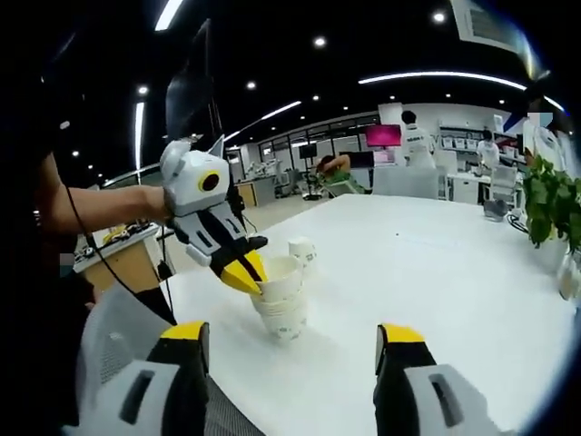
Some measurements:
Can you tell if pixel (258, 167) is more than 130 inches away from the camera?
Yes
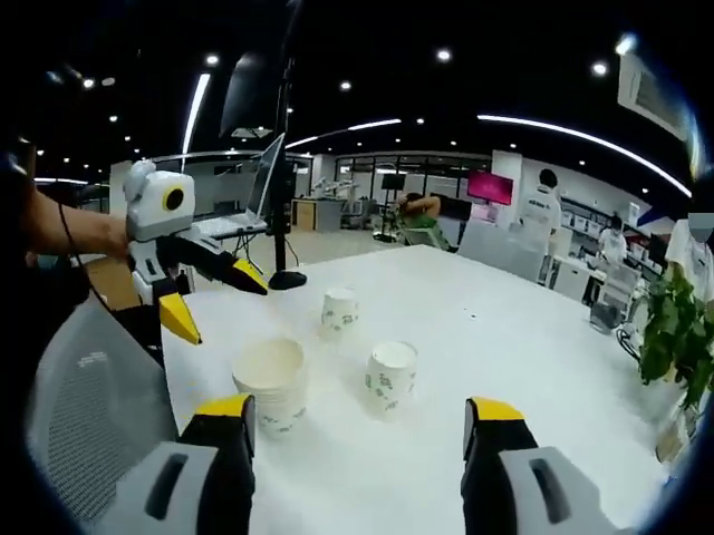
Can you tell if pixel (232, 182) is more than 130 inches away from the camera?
Yes
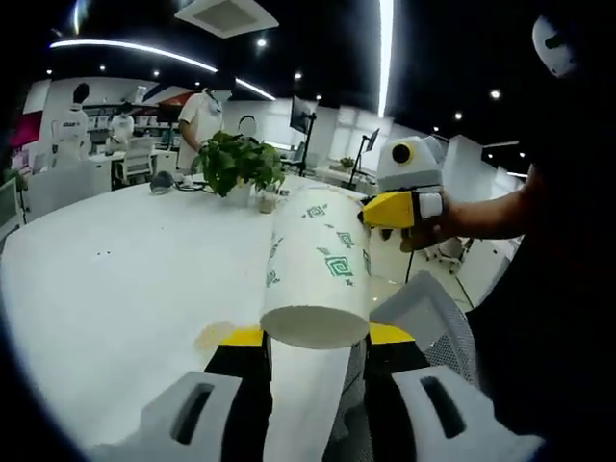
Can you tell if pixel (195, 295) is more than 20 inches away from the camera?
No
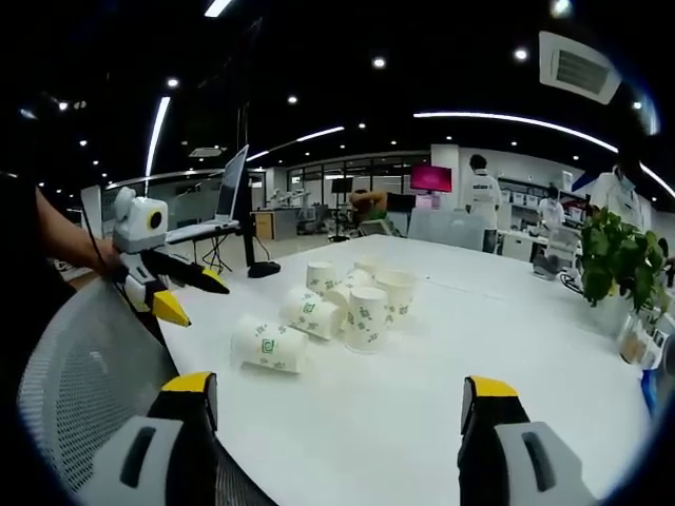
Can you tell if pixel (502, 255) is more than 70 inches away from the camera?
Yes
